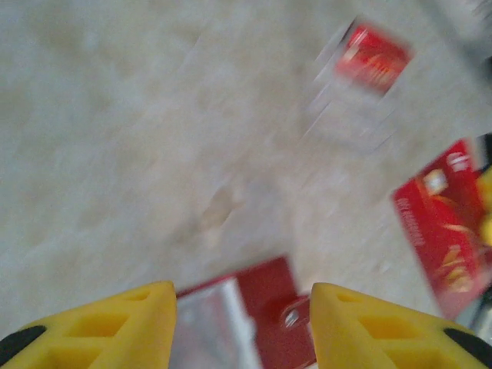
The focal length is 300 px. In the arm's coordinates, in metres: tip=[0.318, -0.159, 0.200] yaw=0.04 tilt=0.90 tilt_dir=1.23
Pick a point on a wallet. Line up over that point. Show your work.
Wallet: at (265, 304)
Where the gripper would land: (150, 298)
Offset right in the picture ≈ 0.103 m
Offset up in the picture ≈ -0.004 m
Picture right, in the arm's axes = (cos(yaw), sin(yaw)) = (cos(0.04), sin(0.04)) = (0.999, 0.040)
Picture up, in the arm's axes = (-sin(yaw), cos(yaw)) = (-0.040, 0.999)
Move = offset right × picture right + offset up × picture up = 0.103 × (0.999, 0.040) + (-0.004) × (-0.040, 0.999) = (0.103, 0.000) m
Target = tip + move = (0.318, -0.159) + (0.103, 0.000) = (0.421, -0.159) m
Length of the move = √(0.103² + 0.000²) = 0.103 m
Lined up to begin with (within 0.02 m)? 0.103 ≥ 0.02, so no
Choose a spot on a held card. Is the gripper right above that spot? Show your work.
Held card: at (442, 231)
Where the gripper would land: (150, 298)
Offset right in the picture ≈ 0.108 m
Offset up in the picture ≈ 0.031 m
Picture right, in the arm's axes = (cos(yaw), sin(yaw)) = (cos(0.04), sin(0.04)) = (0.999, 0.040)
Picture up, in the arm's axes = (-sin(yaw), cos(yaw)) = (-0.040, 0.999)
Move = offset right × picture right + offset up × picture up = 0.108 × (0.999, 0.040) + 0.031 × (-0.040, 0.999) = (0.107, 0.035) m
Target = tip + move = (0.318, -0.159) + (0.107, 0.035) = (0.425, -0.124) m
Length of the move = √(0.107² + 0.035²) = 0.113 m
Lined up (within 0.02 m)? 0.113 ≥ 0.02, so no
